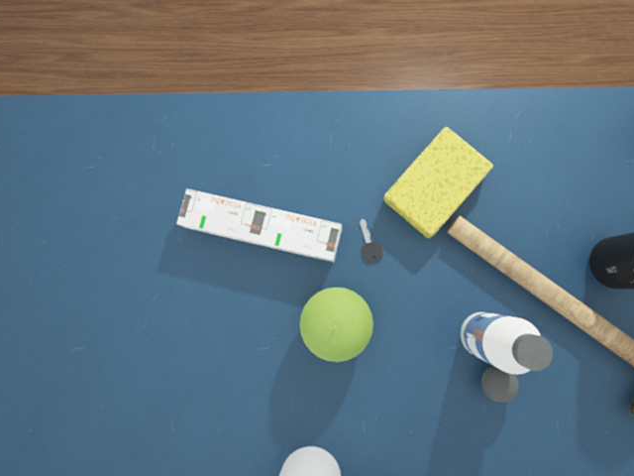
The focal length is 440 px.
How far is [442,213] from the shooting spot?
0.500 m

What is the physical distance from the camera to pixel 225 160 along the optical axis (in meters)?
0.562

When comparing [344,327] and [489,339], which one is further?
[344,327]

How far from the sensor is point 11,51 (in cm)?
145.7

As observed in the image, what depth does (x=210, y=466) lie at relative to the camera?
519 millimetres

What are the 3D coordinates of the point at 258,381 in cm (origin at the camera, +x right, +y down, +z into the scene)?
(-6.9, 17.0, 52.6)

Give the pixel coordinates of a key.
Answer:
(369, 246)

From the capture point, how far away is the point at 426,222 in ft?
1.641

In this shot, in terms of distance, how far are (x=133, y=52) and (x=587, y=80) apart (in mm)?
1416

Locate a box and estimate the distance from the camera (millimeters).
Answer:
(260,225), 510 millimeters

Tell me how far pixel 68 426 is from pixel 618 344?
2.111 ft

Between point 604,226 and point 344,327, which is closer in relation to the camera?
point 344,327

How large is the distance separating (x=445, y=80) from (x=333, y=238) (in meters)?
1.030

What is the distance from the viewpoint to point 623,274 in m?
0.444

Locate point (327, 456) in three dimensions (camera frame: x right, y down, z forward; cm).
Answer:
(1.3, 24.7, 49.7)

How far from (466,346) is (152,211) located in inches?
16.34

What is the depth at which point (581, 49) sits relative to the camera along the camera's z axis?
51.34 inches

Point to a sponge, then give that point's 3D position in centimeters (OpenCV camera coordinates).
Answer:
[437,182], at (14.2, -6.4, 50.5)

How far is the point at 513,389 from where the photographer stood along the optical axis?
1.524 ft

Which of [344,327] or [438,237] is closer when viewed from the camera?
[344,327]
